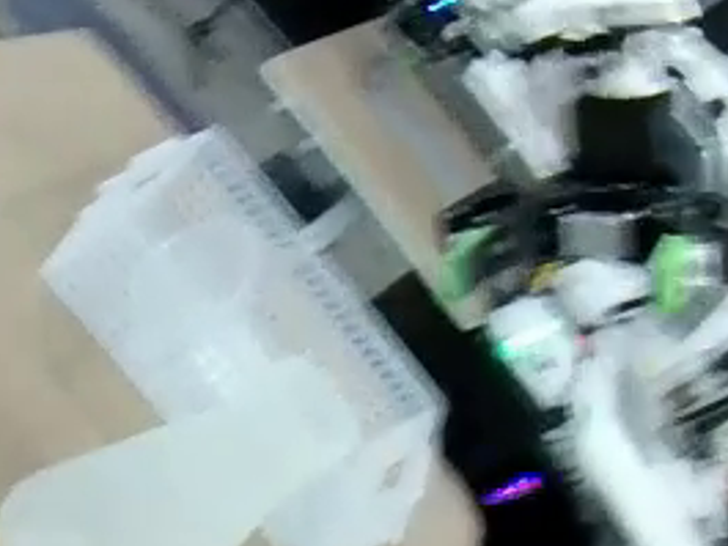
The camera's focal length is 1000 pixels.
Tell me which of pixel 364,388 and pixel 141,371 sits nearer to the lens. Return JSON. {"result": "pixel 141,371"}
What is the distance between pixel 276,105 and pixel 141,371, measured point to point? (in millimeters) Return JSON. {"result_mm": 3456}
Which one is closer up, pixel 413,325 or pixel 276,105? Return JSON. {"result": "pixel 413,325"}
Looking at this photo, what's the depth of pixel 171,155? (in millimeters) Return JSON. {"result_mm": 662}
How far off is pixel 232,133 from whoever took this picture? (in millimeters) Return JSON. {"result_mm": 3475}
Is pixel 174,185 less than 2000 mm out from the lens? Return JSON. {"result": true}
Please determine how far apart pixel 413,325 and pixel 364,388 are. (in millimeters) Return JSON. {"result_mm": 1354}
